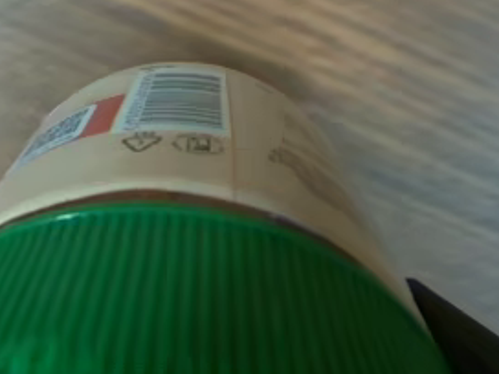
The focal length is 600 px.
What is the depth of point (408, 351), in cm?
6.3
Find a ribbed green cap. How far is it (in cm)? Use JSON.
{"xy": [133, 314], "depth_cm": 5.5}
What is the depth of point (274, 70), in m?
0.132
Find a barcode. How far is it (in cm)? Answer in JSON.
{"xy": [177, 101], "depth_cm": 10.2}
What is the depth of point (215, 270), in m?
0.061
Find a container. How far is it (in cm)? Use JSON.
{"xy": [160, 292], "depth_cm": 5.8}
